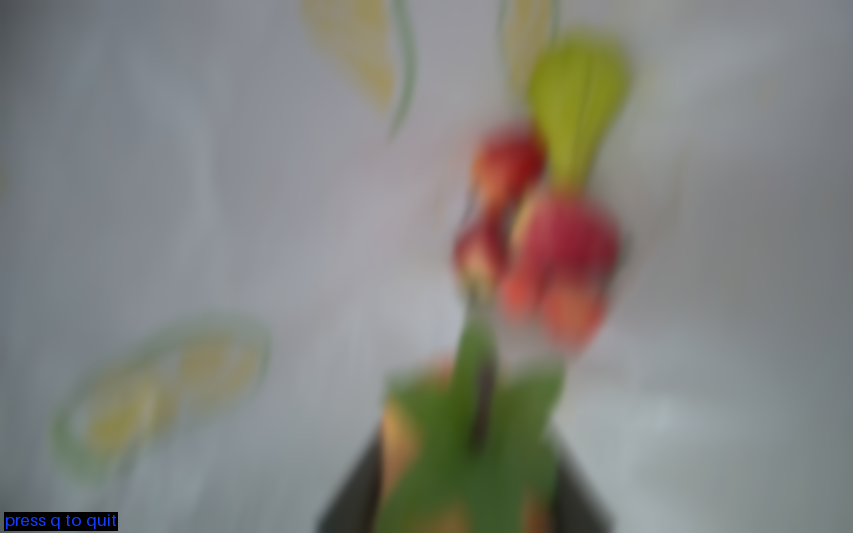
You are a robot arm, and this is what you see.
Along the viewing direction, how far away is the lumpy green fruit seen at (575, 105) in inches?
roughly 7.7 inches
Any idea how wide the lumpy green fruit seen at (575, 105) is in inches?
roughly 2.4 inches
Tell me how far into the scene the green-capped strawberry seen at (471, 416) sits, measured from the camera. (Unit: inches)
roughly 3.1 inches
